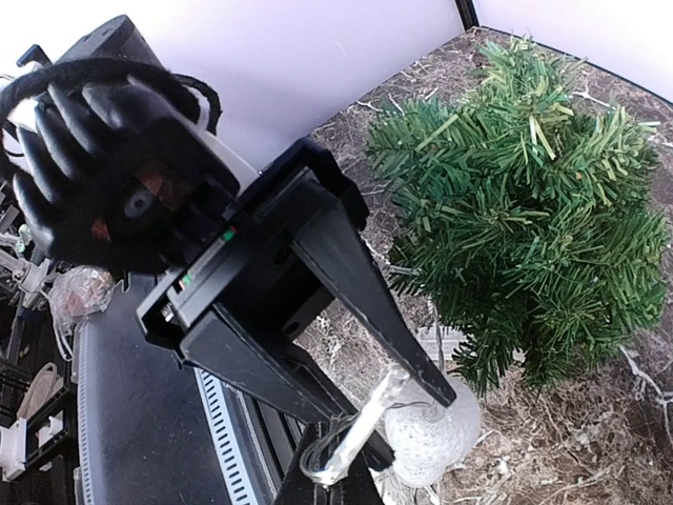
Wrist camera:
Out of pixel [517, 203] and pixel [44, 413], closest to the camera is pixel [517, 203].
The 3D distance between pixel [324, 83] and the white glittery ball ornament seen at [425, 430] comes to 70.1cm.
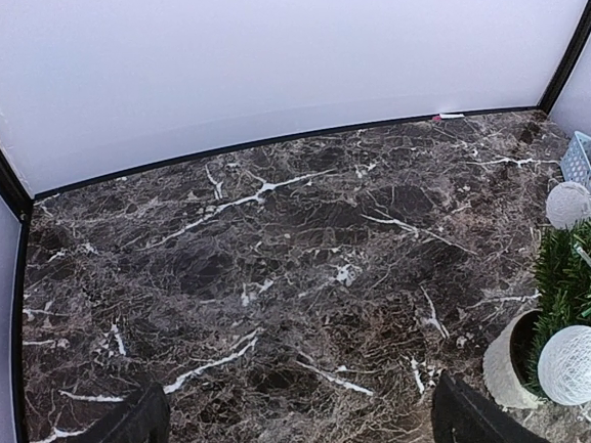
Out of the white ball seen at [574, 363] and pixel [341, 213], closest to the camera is the white ball seen at [574, 363].
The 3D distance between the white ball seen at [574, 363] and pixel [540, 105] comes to 88.8cm.
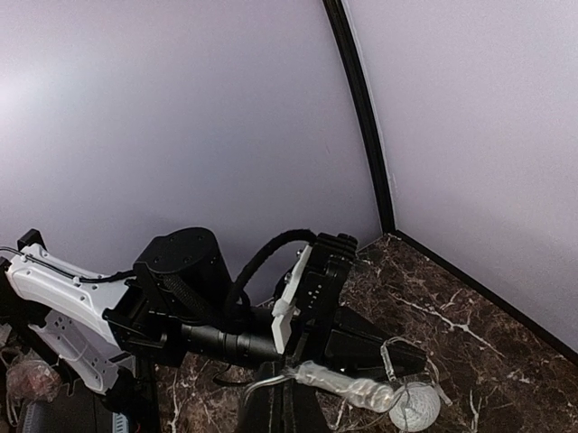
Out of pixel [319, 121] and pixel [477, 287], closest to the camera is pixel [477, 287].
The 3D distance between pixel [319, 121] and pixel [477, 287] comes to 50.8cm.
